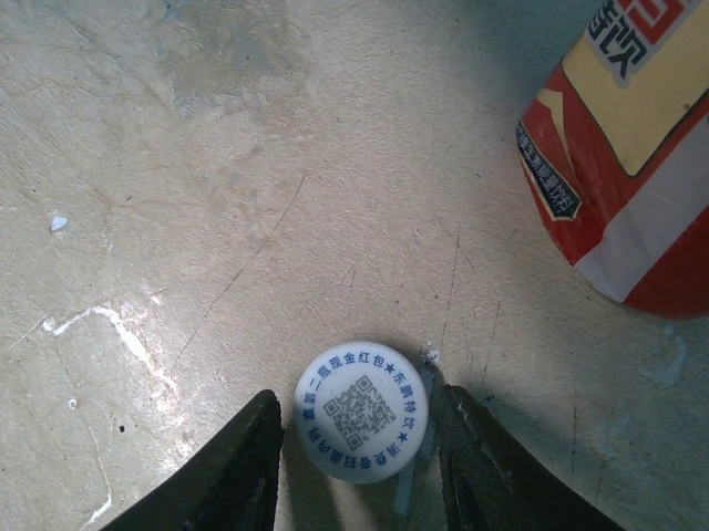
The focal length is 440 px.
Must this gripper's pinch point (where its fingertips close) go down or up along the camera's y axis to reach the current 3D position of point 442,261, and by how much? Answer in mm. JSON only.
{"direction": "up", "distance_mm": 33}

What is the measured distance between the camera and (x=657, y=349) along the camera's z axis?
0.103 metres

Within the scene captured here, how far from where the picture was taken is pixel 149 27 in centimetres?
13.2

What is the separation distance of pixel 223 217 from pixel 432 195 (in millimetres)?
56

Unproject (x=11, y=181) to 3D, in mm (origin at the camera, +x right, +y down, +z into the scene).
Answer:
(-97, -23, 122)

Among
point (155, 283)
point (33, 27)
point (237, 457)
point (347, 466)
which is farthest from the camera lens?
point (33, 27)

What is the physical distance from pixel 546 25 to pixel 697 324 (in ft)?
0.299

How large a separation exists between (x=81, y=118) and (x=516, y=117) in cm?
12.5

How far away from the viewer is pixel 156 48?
0.426 feet

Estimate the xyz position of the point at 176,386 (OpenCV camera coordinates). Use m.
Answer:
(-0.044, 0.030, 0.106)

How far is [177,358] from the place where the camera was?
0.353ft

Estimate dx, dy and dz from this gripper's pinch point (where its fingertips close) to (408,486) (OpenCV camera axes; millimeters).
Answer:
(11, 18, 3)

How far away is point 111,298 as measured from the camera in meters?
0.112

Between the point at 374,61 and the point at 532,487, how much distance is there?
113 mm

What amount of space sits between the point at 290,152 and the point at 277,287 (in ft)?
0.124

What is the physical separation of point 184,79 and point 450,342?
0.106 metres

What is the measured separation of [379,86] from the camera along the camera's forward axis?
124 mm

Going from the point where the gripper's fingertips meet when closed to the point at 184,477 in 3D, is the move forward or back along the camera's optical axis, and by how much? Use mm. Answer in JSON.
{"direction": "back", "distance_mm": 36}

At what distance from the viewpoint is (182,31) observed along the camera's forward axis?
0.131 meters

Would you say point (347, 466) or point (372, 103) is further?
point (372, 103)

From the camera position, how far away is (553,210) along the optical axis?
0.105m

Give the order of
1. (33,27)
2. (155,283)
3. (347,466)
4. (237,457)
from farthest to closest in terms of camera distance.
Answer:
(33,27), (155,283), (347,466), (237,457)

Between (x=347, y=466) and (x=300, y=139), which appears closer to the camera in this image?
(x=347, y=466)

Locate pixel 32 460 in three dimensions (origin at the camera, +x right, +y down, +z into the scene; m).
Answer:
(-0.077, 0.048, 0.103)

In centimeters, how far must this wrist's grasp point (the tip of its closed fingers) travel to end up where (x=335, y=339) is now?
1.9

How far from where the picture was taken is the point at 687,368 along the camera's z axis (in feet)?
0.333
